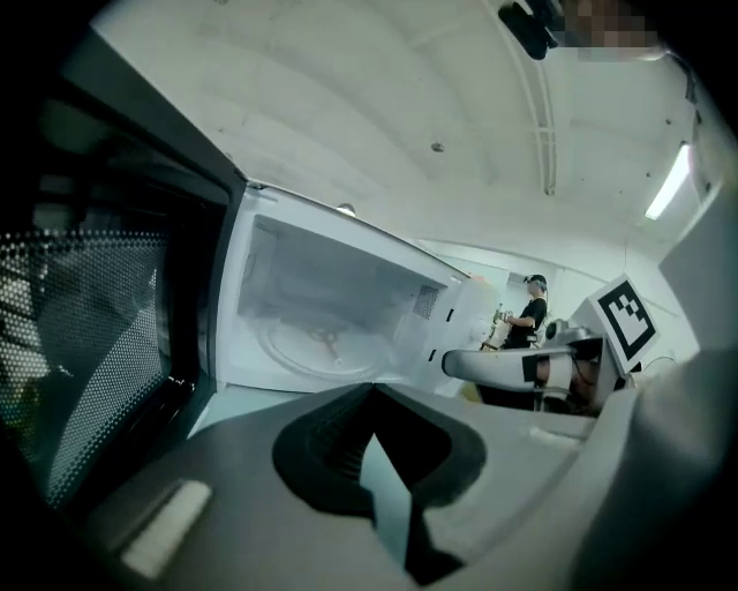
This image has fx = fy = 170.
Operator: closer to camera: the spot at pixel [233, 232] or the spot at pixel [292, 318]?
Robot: the spot at pixel [233, 232]
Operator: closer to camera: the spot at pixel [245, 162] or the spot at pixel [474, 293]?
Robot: the spot at pixel [474, 293]
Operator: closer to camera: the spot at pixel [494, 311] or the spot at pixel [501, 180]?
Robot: the spot at pixel [494, 311]
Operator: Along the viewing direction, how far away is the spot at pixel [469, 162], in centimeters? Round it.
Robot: 233cm
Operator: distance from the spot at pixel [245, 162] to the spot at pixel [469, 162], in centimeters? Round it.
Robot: 432cm
